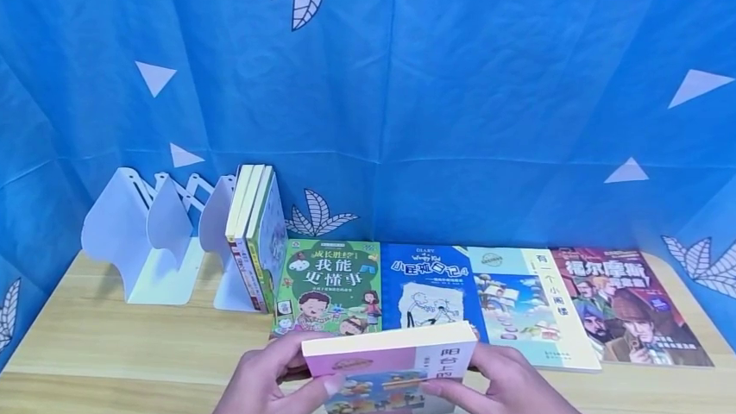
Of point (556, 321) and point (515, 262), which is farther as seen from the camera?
point (515, 262)

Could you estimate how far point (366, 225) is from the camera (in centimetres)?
69.9

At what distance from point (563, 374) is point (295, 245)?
0.43 meters

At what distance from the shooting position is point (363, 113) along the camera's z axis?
505 mm

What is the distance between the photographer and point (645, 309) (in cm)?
66.8

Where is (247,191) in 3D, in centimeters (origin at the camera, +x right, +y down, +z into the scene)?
(-16.2, -2.3, 53.3)

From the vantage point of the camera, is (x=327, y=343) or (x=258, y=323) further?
(x=258, y=323)

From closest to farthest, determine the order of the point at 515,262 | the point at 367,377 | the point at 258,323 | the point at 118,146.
the point at 367,377 → the point at 118,146 → the point at 258,323 → the point at 515,262

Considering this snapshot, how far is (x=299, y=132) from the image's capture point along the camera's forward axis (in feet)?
1.78

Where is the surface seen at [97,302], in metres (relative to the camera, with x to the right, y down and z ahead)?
(-0.433, 0.173, 0.619)

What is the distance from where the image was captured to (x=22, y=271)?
567 millimetres

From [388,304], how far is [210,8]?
0.51 metres

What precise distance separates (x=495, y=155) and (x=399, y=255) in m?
0.25

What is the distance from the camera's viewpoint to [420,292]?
2.157 ft

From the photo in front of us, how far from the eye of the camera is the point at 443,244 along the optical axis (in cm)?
72.6

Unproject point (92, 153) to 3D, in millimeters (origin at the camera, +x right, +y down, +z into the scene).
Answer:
(-408, -86, 551)

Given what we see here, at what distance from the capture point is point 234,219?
495mm

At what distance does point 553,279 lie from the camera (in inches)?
27.09

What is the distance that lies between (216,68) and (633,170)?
22.00 inches

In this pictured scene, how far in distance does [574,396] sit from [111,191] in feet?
2.26

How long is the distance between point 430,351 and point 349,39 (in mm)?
343

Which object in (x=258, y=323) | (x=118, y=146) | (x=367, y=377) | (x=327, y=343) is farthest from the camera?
(x=258, y=323)

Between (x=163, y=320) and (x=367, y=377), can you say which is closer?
(x=367, y=377)
